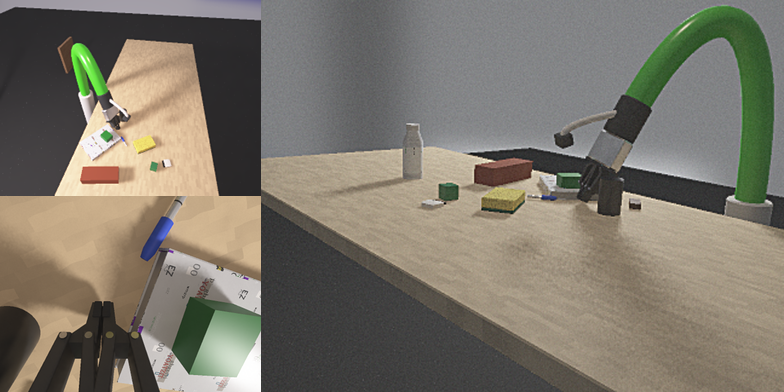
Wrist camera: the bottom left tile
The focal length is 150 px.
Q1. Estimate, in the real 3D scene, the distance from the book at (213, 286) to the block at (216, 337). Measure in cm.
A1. 4.0 cm

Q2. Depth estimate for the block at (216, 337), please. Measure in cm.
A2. 10.3 cm

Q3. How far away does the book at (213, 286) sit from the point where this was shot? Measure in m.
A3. 0.122 m

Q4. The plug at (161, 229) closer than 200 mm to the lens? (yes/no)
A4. yes

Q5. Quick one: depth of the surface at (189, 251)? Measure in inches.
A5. 5.0 in

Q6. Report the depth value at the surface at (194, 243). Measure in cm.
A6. 12.7 cm

